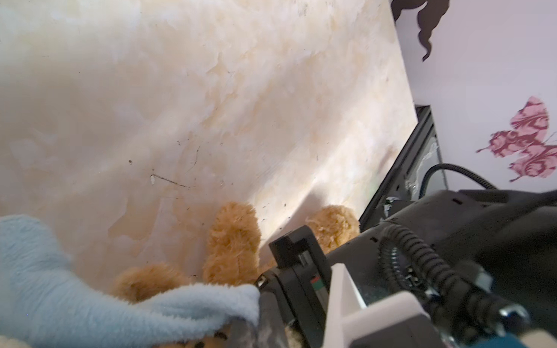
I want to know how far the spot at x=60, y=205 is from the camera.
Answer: About 0.154 m
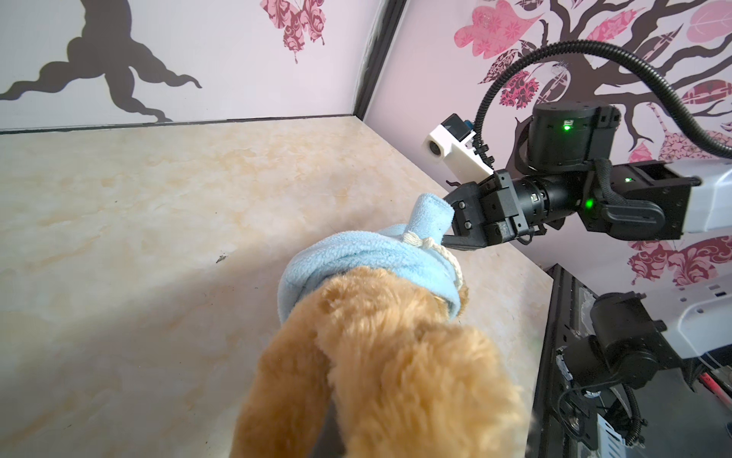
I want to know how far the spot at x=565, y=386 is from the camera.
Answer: About 0.387 m
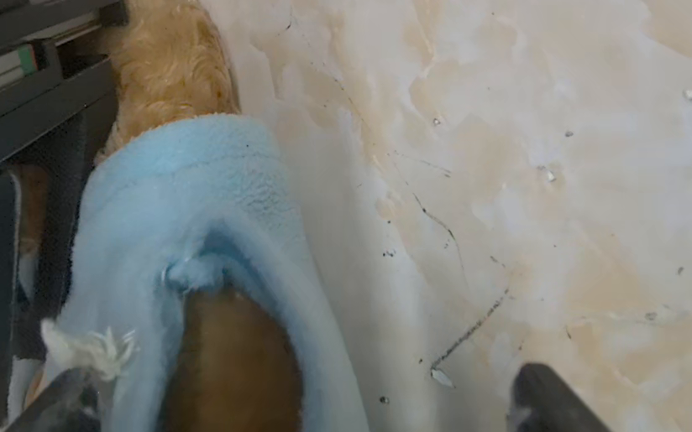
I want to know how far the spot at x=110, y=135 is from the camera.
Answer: About 0.160 m
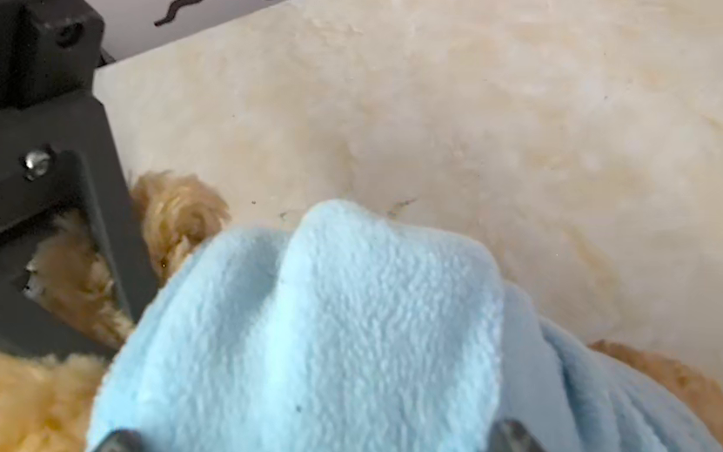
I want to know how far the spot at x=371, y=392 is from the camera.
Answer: About 0.100 m
